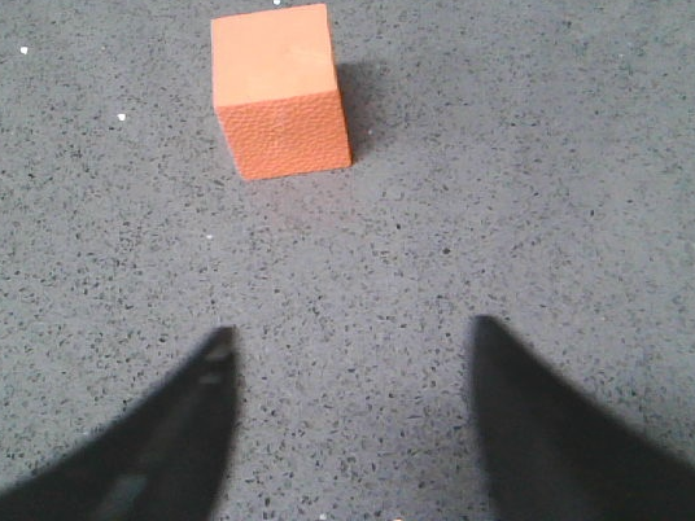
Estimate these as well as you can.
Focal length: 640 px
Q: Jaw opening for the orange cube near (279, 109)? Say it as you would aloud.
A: Six centimetres
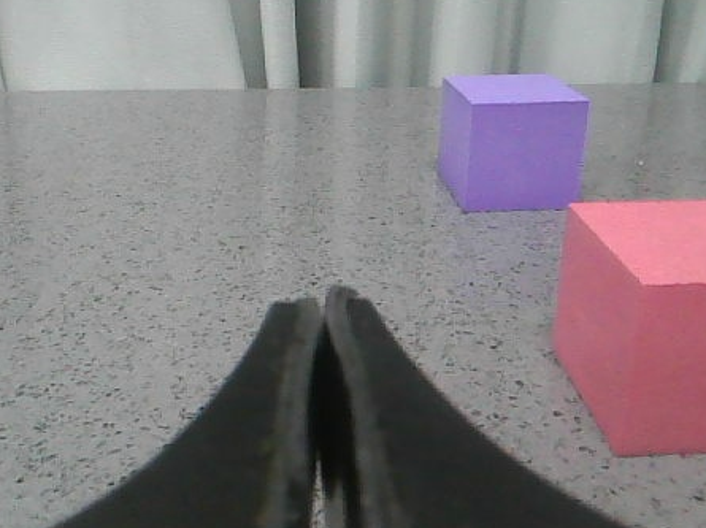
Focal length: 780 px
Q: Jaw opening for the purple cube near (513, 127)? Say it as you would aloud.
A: Eight centimetres
